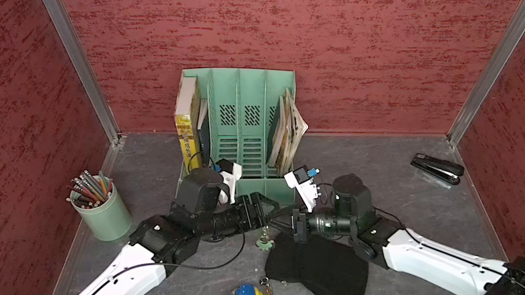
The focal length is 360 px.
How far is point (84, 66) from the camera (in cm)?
103.0
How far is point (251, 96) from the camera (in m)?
1.080
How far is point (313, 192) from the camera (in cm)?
72.7
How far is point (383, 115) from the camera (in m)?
1.206
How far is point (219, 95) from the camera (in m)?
1.092
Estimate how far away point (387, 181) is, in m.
1.121
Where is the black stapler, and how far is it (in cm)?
(452, 172), 109.8 cm
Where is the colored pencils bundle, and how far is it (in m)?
(87, 190), 0.910 m
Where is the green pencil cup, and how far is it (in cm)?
(110, 220), 91.6 cm
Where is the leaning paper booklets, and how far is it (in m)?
(292, 127), 0.951 m
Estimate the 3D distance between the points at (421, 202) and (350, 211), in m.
0.513
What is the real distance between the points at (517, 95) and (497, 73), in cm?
10.8
